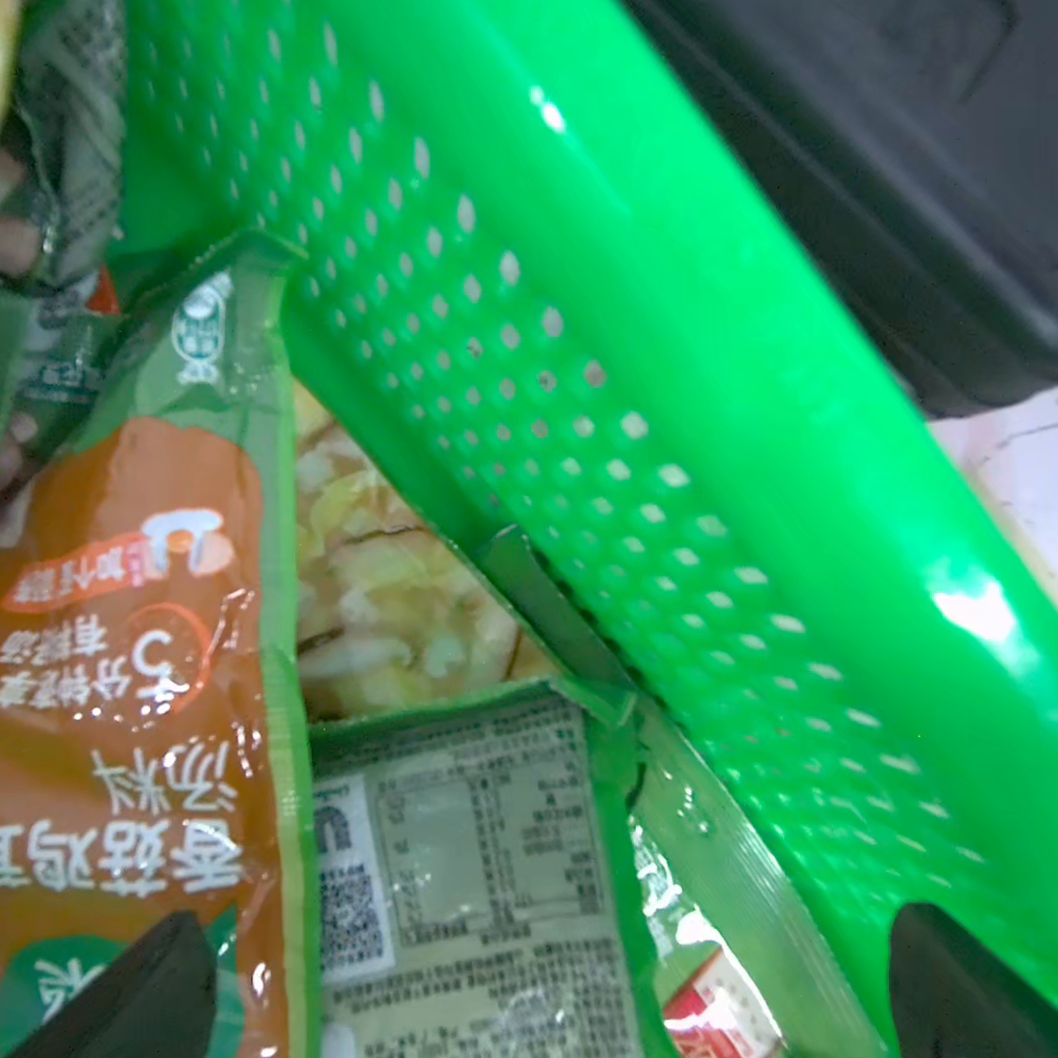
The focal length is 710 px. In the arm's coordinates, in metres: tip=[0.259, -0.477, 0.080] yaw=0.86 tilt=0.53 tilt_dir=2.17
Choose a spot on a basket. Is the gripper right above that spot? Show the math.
Basket: at (316, 67)
Going straight down, the gripper lands at: (529, 867)
Offset right in the picture ≈ -0.029 m
Offset up in the picture ≈ 0.103 m
Picture right, in the arm's axes = (cos(yaw), sin(yaw)) = (cos(0.86), sin(0.86)) = (0.652, 0.758)
Picture up, in the arm's axes = (-sin(yaw), cos(yaw)) = (-0.758, 0.652)
Move = offset right × picture right + offset up × picture up = -0.029 × (0.652, 0.758) + 0.103 × (-0.758, 0.652) = (-0.097, 0.045) m
Target = tip + move = (0.259, -0.477) + (-0.097, 0.045) = (0.162, -0.432) m
Length of the move = √((-0.097)² + 0.045²) = 0.107 m
Lined up (within 0.02 m)? 0.107 ≥ 0.02, so no
